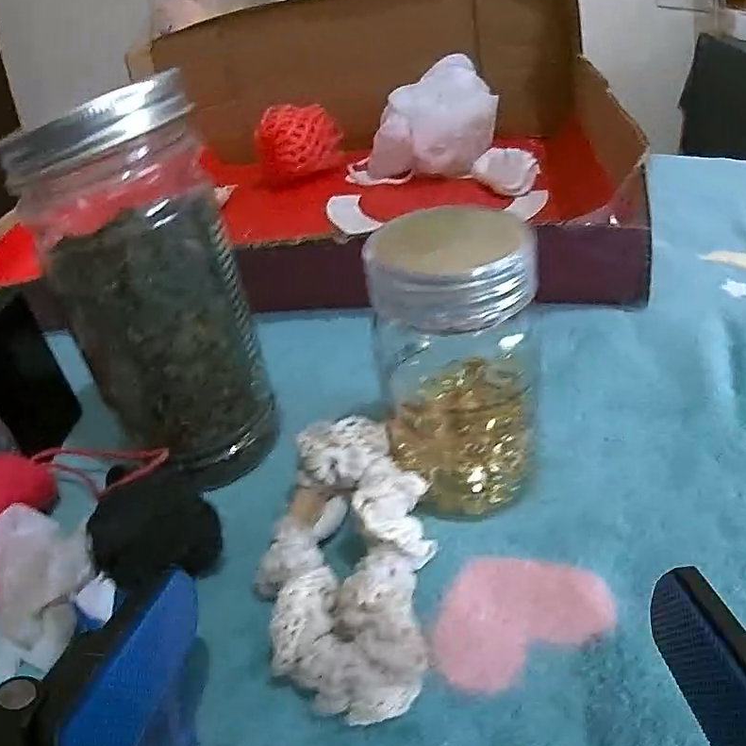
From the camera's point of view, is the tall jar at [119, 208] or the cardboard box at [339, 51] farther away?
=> cardboard box
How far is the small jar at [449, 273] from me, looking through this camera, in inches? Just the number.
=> 4.7
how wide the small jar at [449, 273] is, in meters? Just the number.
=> 0.040
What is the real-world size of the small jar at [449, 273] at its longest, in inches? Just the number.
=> 3.4
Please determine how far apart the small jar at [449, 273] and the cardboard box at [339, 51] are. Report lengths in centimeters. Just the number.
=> 38.3
